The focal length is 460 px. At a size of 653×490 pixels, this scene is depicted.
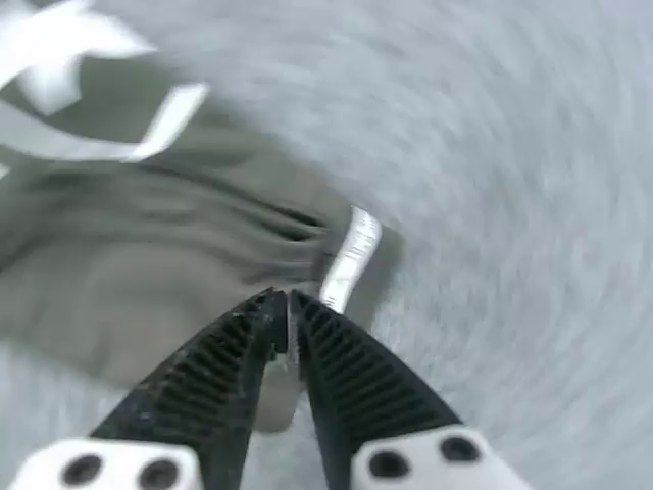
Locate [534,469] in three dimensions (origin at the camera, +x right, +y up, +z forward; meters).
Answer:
(0.126, -0.135, 0.273)

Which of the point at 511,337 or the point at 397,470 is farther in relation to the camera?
the point at 511,337

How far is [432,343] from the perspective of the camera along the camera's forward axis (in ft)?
0.780

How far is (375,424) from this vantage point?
8.4 centimetres

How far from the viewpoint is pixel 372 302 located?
0.735 feet

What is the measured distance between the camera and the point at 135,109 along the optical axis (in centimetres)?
18.0

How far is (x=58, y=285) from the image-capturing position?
0.173 metres

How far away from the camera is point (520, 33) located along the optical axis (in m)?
0.224

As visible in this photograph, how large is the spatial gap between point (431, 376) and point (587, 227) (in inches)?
4.61

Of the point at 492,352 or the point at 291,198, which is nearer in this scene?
the point at 291,198

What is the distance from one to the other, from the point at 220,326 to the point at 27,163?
0.338 ft

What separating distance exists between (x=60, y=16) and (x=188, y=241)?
0.094m

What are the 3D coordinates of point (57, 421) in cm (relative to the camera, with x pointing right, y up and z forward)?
(-10.9, -7.6, 19.4)

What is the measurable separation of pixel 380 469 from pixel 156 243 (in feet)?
0.429

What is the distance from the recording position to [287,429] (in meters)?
0.222

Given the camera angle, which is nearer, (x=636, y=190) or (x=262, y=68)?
(x=262, y=68)

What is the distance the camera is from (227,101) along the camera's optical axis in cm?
19.1

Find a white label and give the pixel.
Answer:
[350, 255]
